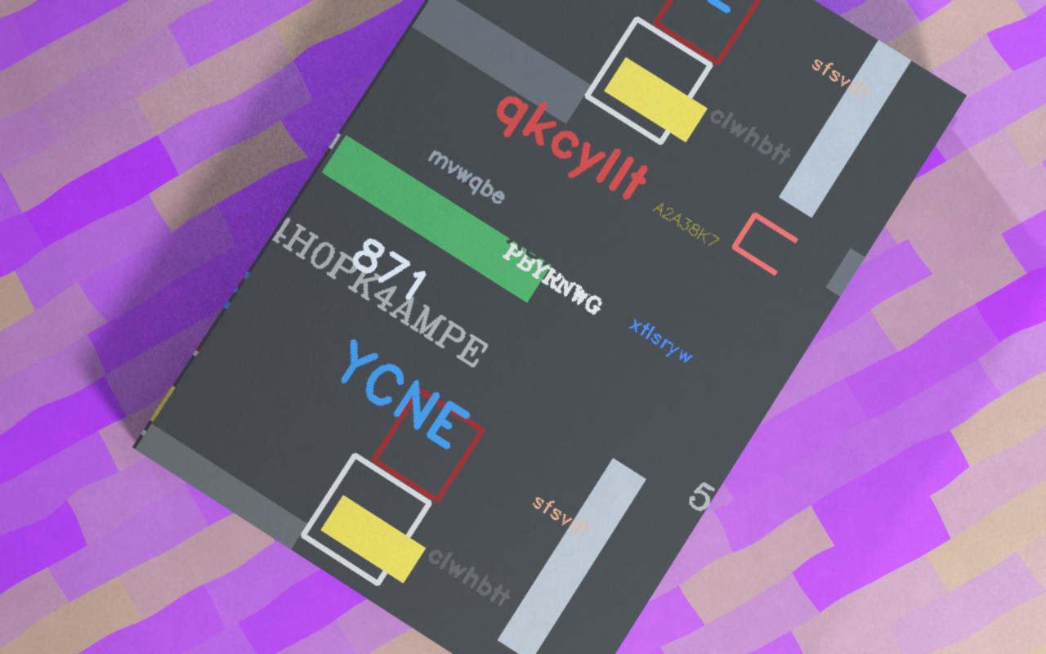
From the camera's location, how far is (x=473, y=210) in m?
0.632

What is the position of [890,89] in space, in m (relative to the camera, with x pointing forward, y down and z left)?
(0.635, -0.056, -0.087)

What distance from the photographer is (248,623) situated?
642 millimetres

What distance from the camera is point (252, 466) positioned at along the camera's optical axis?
625 mm

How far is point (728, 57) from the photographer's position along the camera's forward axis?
0.636 metres

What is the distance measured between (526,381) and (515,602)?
0.169ft

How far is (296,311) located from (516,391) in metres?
0.055

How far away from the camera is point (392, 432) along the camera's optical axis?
62.6 centimetres

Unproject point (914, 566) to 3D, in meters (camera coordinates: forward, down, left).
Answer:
(0.644, 0.057, -0.094)

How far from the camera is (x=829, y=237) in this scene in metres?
0.631

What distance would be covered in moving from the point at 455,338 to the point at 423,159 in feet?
0.142

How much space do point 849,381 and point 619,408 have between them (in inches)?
2.40

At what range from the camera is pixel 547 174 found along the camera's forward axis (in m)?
0.633

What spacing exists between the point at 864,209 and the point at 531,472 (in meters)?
0.100

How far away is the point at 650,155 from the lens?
2.078 feet

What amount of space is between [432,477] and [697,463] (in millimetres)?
62

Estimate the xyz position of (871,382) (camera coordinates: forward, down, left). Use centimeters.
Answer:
(64.9, 1.3, -8.4)

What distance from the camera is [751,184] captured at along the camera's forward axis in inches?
24.91
